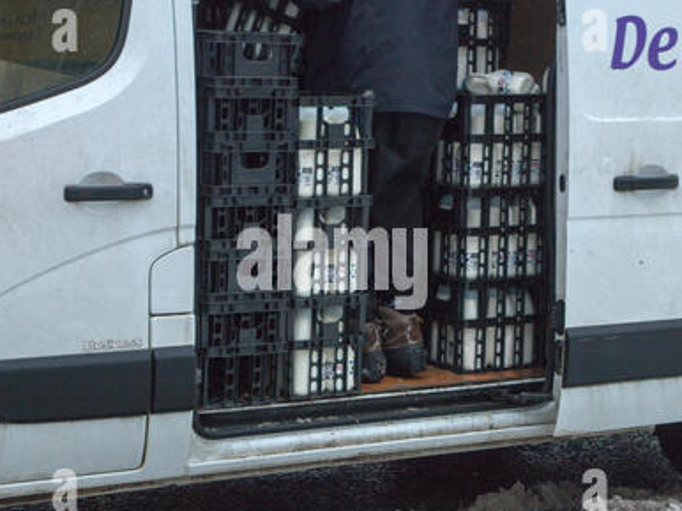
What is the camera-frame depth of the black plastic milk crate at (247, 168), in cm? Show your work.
Edges: (199, 165), (295, 165)
Actual size across the view ≈ 30.6 cm
Size in pixels = 295 - 199 = 96 px
Focal length ≈ 1490 px
Distance from the camera = focal length × actual size / size in pixels = 1490 × 30.6 / 96 = 474.9 cm
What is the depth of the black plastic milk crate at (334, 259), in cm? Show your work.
Edges: (331, 200), (331, 294)
Actual size across the view ≈ 31.6 cm
Size in pixels = 294 - 200 = 94 px
Distance from the camera = focal length × actual size / size in pixels = 1490 × 31.6 / 94 = 500.9 cm
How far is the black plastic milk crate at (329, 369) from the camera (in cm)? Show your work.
Edges: (291, 368), (359, 368)
Actual size across the view ≈ 22.9 cm
Size in pixels = 359 - 291 = 68 px
Distance from the camera = focal length × actual size / size in pixels = 1490 × 22.9 / 68 = 501.8 cm
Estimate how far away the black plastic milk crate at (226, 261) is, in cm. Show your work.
Edges: (197, 295), (292, 292)
Actual size across the view ≈ 30.6 cm
Size in pixels = √((292 - 197)² + (295 - 292)²) = 95 px
Distance from the camera = focal length × actual size / size in pixels = 1490 × 30.6 / 95 = 479.9 cm
